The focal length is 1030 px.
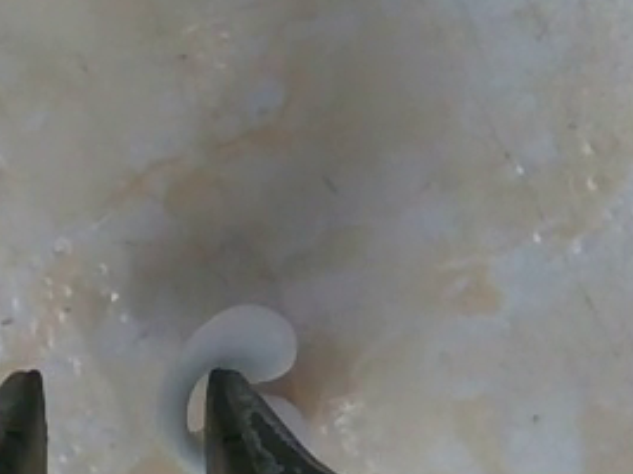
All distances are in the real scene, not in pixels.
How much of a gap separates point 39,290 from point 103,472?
34 mm

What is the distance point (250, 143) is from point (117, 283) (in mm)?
32

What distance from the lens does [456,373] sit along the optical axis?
6.27 inches

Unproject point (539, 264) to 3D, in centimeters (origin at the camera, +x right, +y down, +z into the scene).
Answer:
(3.1, 0.4, 15.3)

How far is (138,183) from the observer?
0.156m

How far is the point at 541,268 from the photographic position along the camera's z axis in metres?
0.153

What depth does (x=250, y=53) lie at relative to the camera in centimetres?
14.8

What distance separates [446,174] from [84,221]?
56mm

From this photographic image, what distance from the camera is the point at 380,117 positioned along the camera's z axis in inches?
5.85

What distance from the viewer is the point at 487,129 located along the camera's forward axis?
14.8 centimetres

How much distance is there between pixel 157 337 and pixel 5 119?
0.138 ft

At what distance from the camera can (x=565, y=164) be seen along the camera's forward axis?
0.486 ft

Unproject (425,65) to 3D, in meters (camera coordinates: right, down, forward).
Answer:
(0.014, -0.024, 0.146)

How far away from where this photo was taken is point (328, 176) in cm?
15.2

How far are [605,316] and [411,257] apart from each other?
2.8 cm

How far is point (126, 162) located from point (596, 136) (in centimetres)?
6.7

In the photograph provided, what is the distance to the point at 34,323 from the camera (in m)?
0.165

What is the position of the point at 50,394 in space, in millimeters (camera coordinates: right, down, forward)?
(-45, 27, 169)
